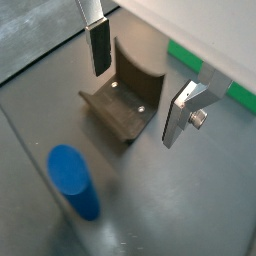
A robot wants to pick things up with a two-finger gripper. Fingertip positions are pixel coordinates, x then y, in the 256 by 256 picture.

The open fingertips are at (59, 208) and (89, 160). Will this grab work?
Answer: Yes

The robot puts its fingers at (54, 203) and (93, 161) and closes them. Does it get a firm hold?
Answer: Yes

